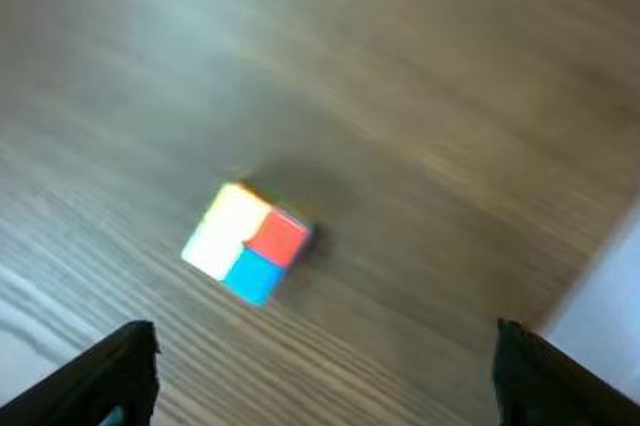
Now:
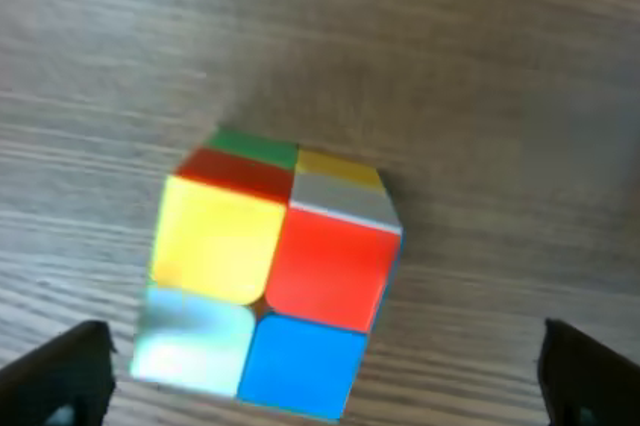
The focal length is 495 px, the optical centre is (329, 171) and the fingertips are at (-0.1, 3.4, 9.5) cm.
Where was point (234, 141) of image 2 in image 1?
[255, 183]
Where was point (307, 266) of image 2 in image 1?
[269, 233]
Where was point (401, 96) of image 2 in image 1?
[338, 194]
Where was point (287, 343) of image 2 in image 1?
[250, 263]
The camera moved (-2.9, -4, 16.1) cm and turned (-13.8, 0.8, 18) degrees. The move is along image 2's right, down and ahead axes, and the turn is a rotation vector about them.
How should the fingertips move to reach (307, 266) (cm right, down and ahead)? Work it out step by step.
Same point in image 1: (269, 233)
Lens distortion: small
Corrected for the turn = (269, 233) rotated by (13.8, -0.8, -18) degrees = (266, 132)
Parallax in y = 132 - 266 = -134 px
Pixels from centre = 132 - 171 = -39 px
Depth = (focal length * move down - pixels from centre * move ahead) / parallax = (495 * (-4) - (-39) * 16.1) / (-134) = (-1980 - (-627.9)) / (-134) = -1352.1 / (-134) = 10.1 cm
Right of the camera = (x - centre x) * depth / focal length = (307 - 329) * 10.1 / 495 = -0.4 cm
Down from the camera = (y - centre y) * depth / focal length = (266 - 171) * 10.1 / 495 = 1.9 cm
Offset = (right, down, depth) - fingertips = (-0.4, 1.9, 10.1) - (-0.1, 3.4, 9.5) = (-0.3, -1.5, 0.6) cm
Is that point where the fingertips would close? maybe
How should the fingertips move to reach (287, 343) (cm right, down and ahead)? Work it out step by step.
Same point in image 1: (250, 263)
Lens distortion: small
Corrected for the turn = (250, 263) rotated by (13.8, -0.8, -18) degrees = (258, 165)
Parallax in y = 165 - 343 = -178 px
Pixels from centre = 165 - 171 = -6 px
Depth = (focal length * move down - pixels from centre * move ahead) / parallax = (495 * (-4) - (-6) * 16.1) / (-178) = (-1980 - (-96.6)) / (-178) = -1883.4 / (-178) = 10.6 cm
Right of the camera = (x - centre x) * depth / focal length = (287 - 329) * 10.6 / 495 = -0.9 cm
Down from the camera = (y - centre y) * depth / focal length = (343 - 171) * 10.6 / 495 = 3.7 cm
Offset = (right, down, depth) - fingertips = (-0.9, 3.7, 10.6) - (-0.1, 3.4, 9.5) = (-0.8, 0.3, 1.1) cm
Is that point where the fingertips would close? maybe
